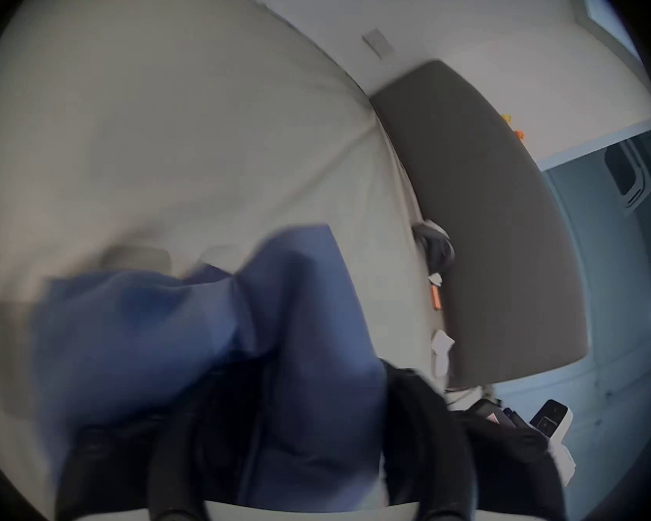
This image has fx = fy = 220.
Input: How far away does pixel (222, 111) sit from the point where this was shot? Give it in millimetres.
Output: 200
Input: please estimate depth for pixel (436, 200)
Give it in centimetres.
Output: 71.4
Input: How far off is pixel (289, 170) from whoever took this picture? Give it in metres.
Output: 0.258
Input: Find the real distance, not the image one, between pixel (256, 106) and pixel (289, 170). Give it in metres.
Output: 0.114
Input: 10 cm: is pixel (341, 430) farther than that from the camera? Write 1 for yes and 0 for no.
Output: 0
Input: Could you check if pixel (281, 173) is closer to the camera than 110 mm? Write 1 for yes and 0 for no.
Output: 0
